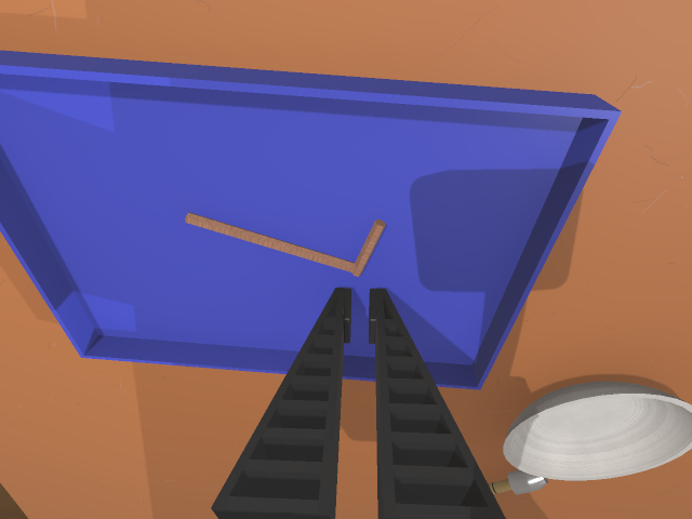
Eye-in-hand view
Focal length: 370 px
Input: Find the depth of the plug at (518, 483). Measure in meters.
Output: 0.241
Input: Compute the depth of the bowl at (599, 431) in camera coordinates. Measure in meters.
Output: 0.206
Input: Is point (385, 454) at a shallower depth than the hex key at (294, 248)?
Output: yes
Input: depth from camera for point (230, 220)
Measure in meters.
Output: 0.133
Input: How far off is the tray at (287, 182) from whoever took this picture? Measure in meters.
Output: 0.122
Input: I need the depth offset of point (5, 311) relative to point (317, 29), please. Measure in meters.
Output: 0.079
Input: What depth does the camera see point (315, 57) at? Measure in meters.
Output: 0.101
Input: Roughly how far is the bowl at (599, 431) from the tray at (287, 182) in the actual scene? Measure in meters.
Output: 0.216
